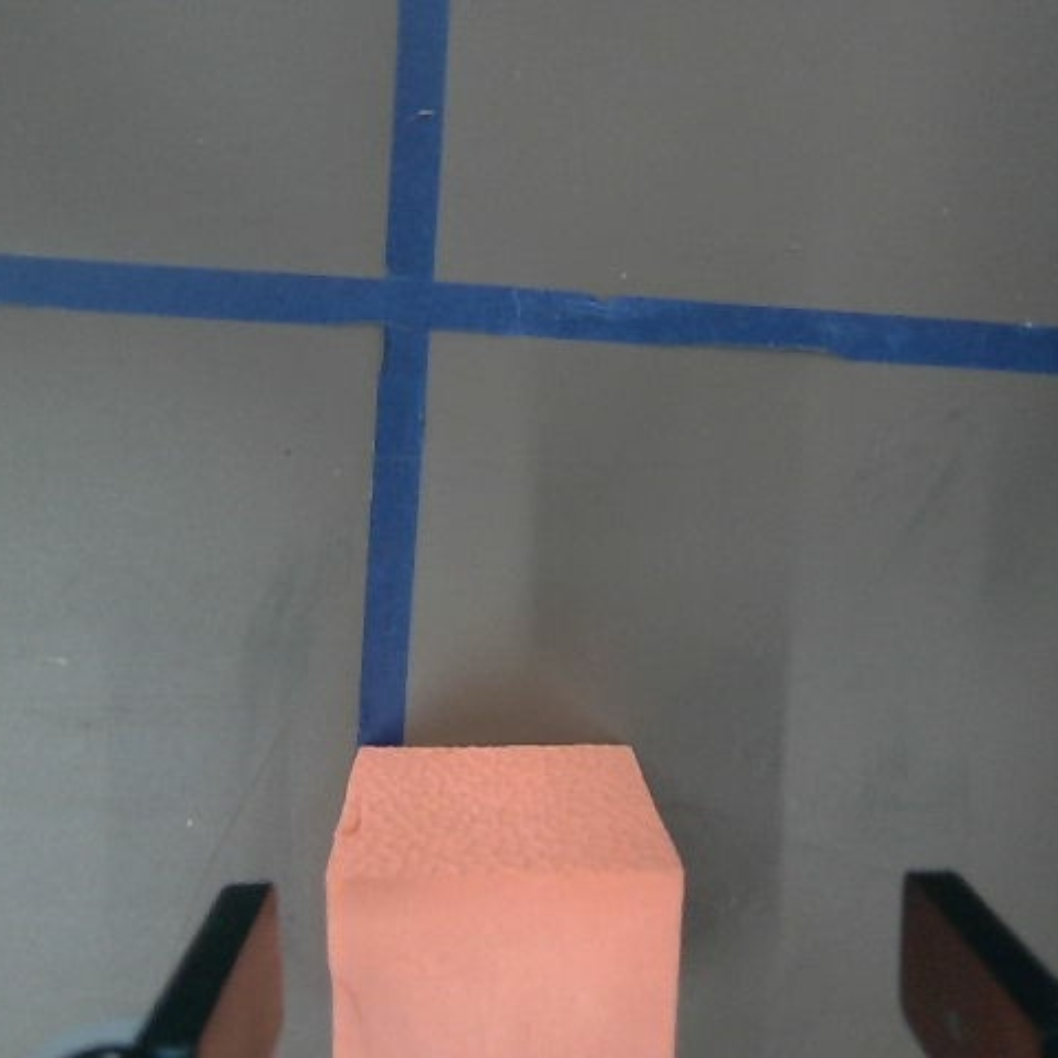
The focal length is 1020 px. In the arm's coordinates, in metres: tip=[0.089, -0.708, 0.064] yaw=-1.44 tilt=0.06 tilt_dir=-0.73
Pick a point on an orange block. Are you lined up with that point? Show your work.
Orange block: pixel (505, 880)
Spot straight below the gripper: (578, 883)
Gap right in the picture ≈ -0.012 m
Gap up in the picture ≈ 0.001 m
Picture right, in the arm's axes = (cos(yaw), sin(yaw)) = (cos(-1.44), sin(-1.44)) = (0.130, -0.991)
Picture up, in the arm's axes = (-sin(yaw), cos(yaw)) = (0.991, 0.130)
Move = gap right * picture right + gap up * picture up = -0.012 * (0.130, -0.991) + 0.001 * (0.991, 0.130) = (-0.001, 0.012) m
Goal = tip + move = (0.089, -0.708) + (-0.001, 0.012) = (0.088, -0.696) m
Distance to move = sqrt((-0.001)^2 + 0.012^2) = 0.012 m
Lined up (within 0.02 m)? 0.012 < 0.02, so yes
